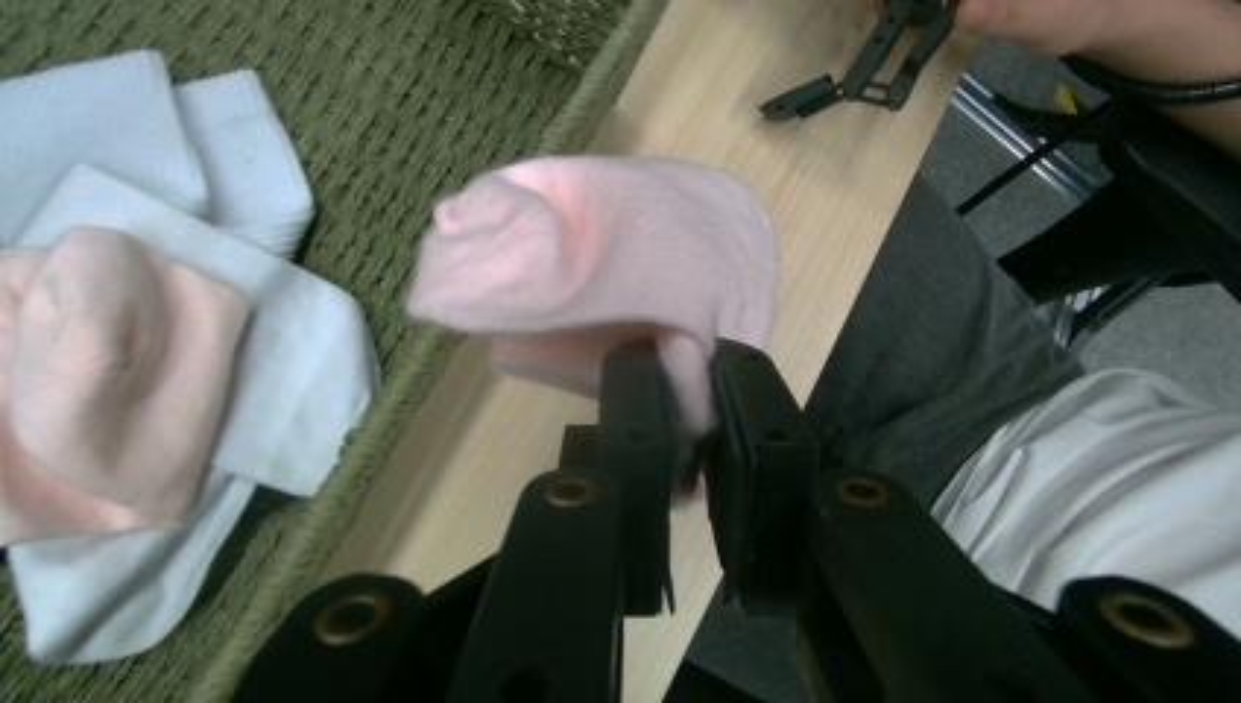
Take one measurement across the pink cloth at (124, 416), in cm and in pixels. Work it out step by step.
Physical size ≈ 9.7 cm
Opposite edges: (124, 235), (124, 528)
Size in pixels = 528 − 235 = 293 px
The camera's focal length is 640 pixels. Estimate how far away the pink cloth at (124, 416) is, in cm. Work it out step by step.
Distance = focal length × physical size / size in pixels = 640 × 9.7 / 293 = 21.2 cm
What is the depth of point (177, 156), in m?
0.24
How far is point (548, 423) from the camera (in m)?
0.30
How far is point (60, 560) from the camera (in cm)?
20.7
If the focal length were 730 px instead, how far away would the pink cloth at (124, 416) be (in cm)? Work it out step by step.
Distance = focal length × physical size / size in pixels = 730 × 9.7 / 293 = 24.2 cm
